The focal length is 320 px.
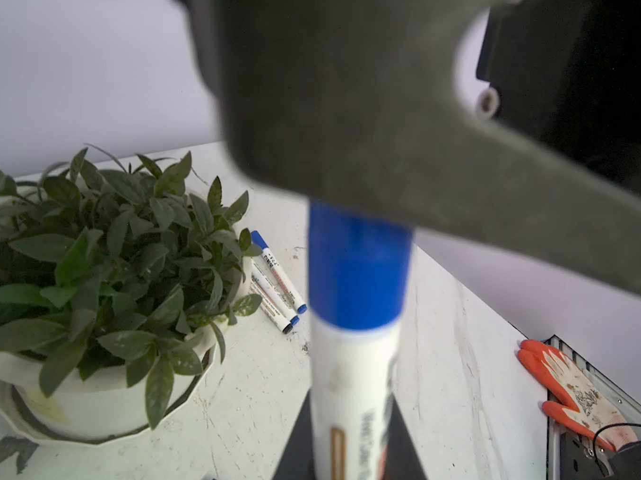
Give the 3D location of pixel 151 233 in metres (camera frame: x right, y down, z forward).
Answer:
(-0.105, -0.004, 0.214)

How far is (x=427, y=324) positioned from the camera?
50.2 cm

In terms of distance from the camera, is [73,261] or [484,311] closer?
[73,261]

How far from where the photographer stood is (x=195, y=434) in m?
0.305

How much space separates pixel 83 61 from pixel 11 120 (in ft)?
0.321

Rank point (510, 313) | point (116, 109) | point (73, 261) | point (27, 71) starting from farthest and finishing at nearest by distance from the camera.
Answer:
1. point (510, 313)
2. point (116, 109)
3. point (27, 71)
4. point (73, 261)

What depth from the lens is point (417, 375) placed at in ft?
1.416

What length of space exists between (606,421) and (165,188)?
67.7 cm

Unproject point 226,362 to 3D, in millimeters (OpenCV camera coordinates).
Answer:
(-97, 120, 355)

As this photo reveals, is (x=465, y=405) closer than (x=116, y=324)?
No

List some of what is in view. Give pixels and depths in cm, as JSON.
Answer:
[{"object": "potted plant", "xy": [102, 260], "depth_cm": 17.9}, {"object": "white pen", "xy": [355, 388], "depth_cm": 5.0}]

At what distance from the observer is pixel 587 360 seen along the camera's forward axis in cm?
59.7

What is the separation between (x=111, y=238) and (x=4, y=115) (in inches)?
12.92

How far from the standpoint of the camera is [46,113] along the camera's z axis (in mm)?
405

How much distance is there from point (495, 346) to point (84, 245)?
0.575 m

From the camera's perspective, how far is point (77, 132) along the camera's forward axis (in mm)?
443

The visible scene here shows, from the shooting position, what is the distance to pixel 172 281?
226 millimetres

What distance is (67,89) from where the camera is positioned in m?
0.404
